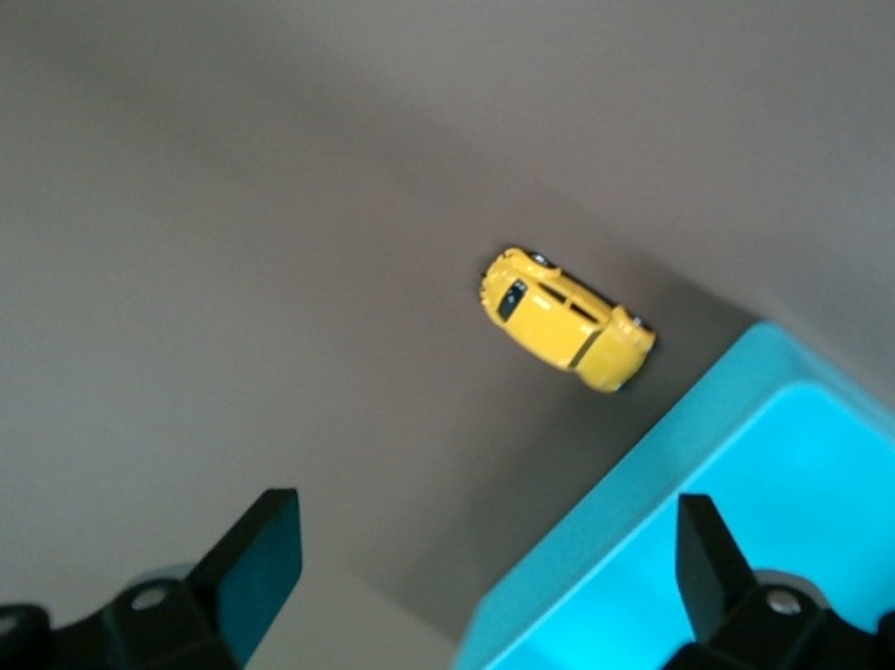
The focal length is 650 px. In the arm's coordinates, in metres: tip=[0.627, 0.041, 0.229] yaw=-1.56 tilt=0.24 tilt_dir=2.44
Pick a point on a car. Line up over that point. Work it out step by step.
Car: pixel (569, 321)
Spot straight below the gripper: (574, 261)
Gap right in the image ≈ 0.000 m
Gap up in the image ≈ -0.027 m
Image right, in the arm's axes = (cos(yaw), sin(yaw)) = (cos(-1.56), sin(-1.56)) = (0.011, -1.000)
Image up, in the arm's axes = (-sin(yaw), cos(yaw)) = (1.000, 0.011)
Move = gap right × image right + gap up × image up = 0.000 × (0.011, -1.000) + (-0.027) × (1.000, 0.011) = (-0.027, 0.000) m
Goal = tip + move = (0.627, 0.041) + (-0.027, 0.000) = (0.600, 0.041) m
Length of the move = √((-0.027)² + 0.000²) = 0.027 m
Lined up to begin with (within 0.02 m)? 0.027 ≥ 0.02, so no
